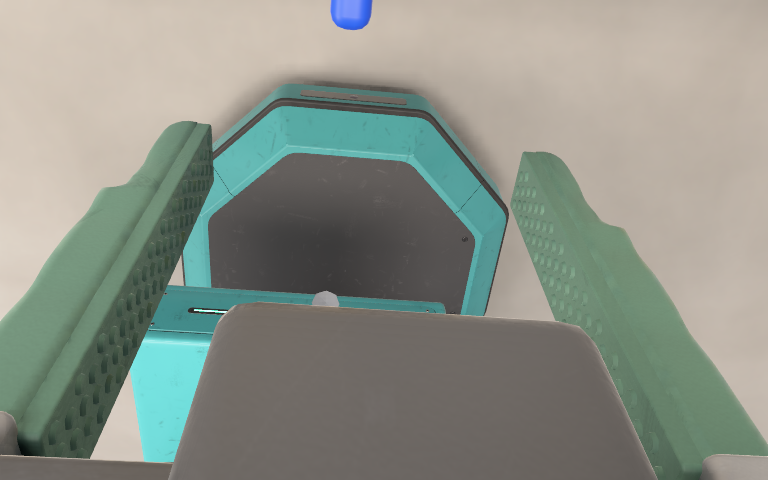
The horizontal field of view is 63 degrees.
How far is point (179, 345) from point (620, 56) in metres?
0.716

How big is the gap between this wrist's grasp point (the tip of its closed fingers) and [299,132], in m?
0.636

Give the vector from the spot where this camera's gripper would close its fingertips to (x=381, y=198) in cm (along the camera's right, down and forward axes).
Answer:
(0.1, -3.5, 65.4)

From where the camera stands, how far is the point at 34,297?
96mm

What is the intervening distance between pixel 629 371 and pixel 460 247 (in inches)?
30.34

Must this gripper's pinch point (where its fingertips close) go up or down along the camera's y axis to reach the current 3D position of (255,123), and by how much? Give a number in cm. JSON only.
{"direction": "up", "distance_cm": 13.0}

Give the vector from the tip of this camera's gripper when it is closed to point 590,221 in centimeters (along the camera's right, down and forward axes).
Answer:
(4.9, 1.6, -3.3)

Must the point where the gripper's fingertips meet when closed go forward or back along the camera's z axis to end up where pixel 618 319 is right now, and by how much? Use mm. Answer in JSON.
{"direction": "back", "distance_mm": 60}

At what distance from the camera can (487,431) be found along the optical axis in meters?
0.041

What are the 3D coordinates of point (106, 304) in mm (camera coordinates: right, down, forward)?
(-43, 10, 97)

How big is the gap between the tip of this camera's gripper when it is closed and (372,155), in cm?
62.8

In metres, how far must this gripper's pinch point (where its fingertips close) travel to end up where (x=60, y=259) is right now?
0.083

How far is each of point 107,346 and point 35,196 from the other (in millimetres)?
1029

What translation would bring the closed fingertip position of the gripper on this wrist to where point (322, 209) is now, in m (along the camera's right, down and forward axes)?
(-0.077, -0.021, 0.661)

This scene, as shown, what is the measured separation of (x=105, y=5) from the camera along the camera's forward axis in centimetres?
83.6

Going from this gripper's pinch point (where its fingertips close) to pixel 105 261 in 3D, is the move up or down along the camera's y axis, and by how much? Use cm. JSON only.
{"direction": "down", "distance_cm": 2.3}

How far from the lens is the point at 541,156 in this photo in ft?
0.531

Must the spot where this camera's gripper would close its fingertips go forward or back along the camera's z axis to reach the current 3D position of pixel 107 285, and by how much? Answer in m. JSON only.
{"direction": "back", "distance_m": 0.067}

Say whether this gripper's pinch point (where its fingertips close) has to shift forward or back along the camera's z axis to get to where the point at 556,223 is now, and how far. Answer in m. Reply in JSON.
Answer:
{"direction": "back", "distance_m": 0.031}

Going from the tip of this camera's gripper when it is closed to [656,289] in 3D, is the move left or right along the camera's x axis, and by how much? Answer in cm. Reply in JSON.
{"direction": "right", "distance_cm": 5.5}
